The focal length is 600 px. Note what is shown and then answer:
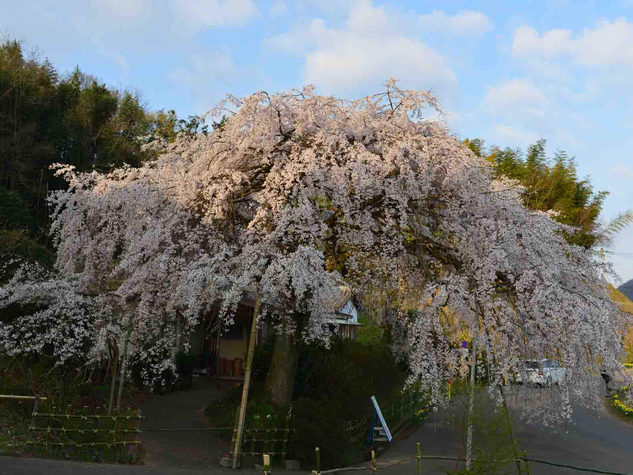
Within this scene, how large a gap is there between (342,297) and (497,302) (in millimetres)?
2931

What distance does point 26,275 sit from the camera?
43.9 ft

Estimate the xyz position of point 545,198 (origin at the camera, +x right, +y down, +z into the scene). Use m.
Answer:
(9.85, -1.66, 25.80)

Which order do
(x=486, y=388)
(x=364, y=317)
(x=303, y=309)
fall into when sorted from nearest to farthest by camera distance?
(x=303, y=309), (x=486, y=388), (x=364, y=317)

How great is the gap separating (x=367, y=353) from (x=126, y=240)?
935cm

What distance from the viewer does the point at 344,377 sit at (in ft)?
48.6

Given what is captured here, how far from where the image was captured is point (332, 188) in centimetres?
1220

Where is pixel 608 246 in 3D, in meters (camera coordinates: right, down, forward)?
(12.10, 0.39, 24.84)

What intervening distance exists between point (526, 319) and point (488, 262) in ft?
5.10

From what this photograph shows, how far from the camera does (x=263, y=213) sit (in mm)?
11865

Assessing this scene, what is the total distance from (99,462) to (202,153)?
649 cm

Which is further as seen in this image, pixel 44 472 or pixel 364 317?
pixel 364 317

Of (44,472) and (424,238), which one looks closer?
(44,472)

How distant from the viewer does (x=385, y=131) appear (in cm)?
1289

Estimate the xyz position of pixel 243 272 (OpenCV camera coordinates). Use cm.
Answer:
(-136, 65, 1110)

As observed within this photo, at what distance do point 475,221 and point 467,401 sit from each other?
12.5ft

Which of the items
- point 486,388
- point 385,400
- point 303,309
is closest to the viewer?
point 303,309

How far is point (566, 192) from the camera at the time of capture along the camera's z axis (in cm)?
2579

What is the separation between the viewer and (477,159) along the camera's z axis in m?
13.4

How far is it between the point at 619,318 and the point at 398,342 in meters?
6.62

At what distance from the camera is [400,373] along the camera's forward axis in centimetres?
2091

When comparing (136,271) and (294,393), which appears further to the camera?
(294,393)

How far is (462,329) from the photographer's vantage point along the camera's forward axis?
42.1 ft
